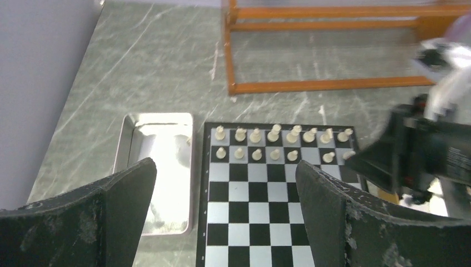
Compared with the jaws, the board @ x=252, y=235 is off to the right.
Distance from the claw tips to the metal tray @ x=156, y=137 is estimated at 313 millimetres.
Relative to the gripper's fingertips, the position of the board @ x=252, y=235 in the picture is lower.
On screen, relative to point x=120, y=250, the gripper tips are higher.
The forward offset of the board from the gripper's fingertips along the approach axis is 30 millimetres.
